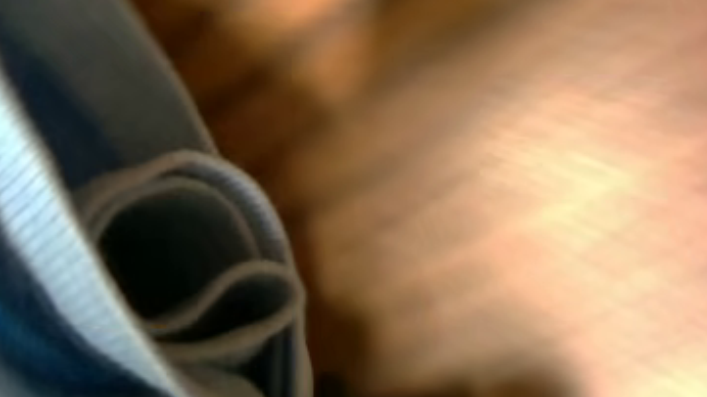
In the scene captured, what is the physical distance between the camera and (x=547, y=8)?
7.1 centimetres

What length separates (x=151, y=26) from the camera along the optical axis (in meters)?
0.074

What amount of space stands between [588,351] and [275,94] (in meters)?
0.064

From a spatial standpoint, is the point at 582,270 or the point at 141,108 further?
the point at 582,270

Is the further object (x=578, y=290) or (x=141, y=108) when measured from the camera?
(x=578, y=290)

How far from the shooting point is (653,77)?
7.5 cm

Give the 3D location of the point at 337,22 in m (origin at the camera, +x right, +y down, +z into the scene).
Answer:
(-0.002, -0.020, 0.073)

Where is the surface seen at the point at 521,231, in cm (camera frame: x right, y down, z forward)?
(2.3, 0.4, 9.0)

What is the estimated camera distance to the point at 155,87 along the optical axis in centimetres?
7.2

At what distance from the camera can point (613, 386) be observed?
0.354ft

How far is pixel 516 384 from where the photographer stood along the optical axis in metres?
0.109

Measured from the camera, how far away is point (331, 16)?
0.237ft

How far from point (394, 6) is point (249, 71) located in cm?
1.9

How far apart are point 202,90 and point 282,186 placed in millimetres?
17

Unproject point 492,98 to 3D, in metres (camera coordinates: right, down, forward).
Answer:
(0.016, -0.012, 0.078)

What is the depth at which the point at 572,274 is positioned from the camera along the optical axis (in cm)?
9.4

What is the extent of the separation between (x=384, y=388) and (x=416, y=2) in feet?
0.224

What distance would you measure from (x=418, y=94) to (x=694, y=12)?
0.099ft

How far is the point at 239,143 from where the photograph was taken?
0.272 ft

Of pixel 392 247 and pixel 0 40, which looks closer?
pixel 0 40
